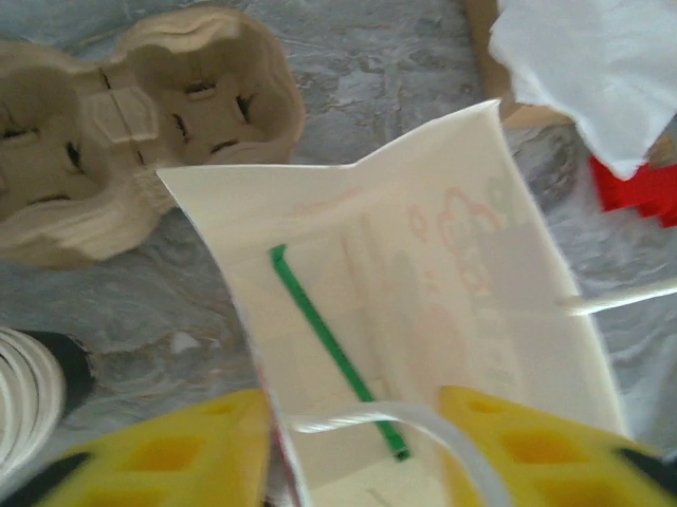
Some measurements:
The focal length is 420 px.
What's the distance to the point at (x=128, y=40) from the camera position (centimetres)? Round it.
The point at (x=128, y=40) appears at a camera distance of 24 centimetres.
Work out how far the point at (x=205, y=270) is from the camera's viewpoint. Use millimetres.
In this image, the depth of the point at (x=205, y=270) is roughly 364 millimetres.
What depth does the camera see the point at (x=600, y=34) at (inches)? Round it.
From the lens, the point at (x=600, y=34) is about 17 inches away.
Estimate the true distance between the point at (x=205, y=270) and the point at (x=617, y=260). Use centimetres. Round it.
The 3D distance between the point at (x=205, y=270) and the point at (x=617, y=260) comes to 43 centimetres.
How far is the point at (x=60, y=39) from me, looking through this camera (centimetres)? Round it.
The point at (x=60, y=39) lies at roughly 36 centimetres from the camera.
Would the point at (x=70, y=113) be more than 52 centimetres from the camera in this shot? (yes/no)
no
